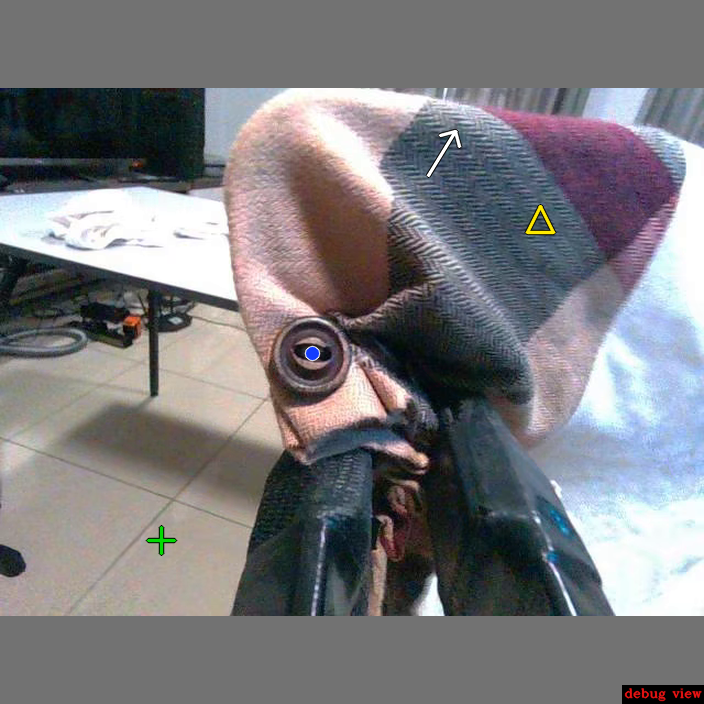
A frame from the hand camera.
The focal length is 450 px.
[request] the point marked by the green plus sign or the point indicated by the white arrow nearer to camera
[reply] Going with the point indicated by the white arrow.
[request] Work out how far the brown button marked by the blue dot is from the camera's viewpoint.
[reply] Around 0.070m.
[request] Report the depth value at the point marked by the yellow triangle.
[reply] Around 0.087m.
